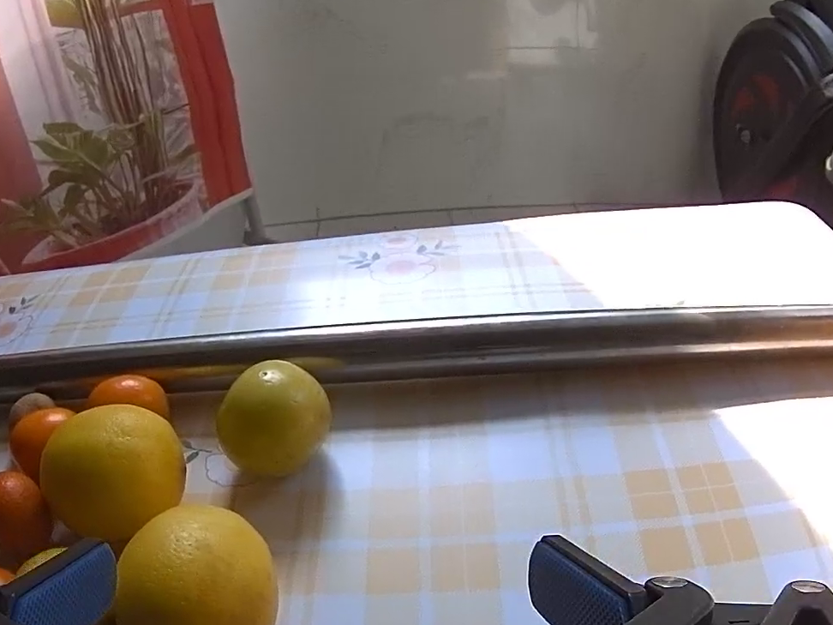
- If the two were slid sideways, each keeping its distance from the camera, until they overlapped in the picture, which of the exercise bike at (806,123) or the orange at (11,510) would be partly hidden?
A) the orange
B) the exercise bike
- B
- Compared with panning left, does panning the camera right carry less or more chance of the large lemon at (197,576) blocking the middle of the view?
A) more
B) less
- B
- If you cut the photo in half but wanted to keep the exercise bike at (806,123), which half would you throw away, left or right?
A) right
B) left
- B
- Would the exercise bike at (806,123) need a longer hook than the orange at (11,510) to pull it in to the camera?
A) yes
B) no
- A
- Would shoving the exercise bike at (806,123) rightward bring it closer to the middle of the picture?
A) no
B) yes
- A
- Is a leftward sweep from the image centre the one that risks meeting the orange at (11,510)?
A) yes
B) no
- A
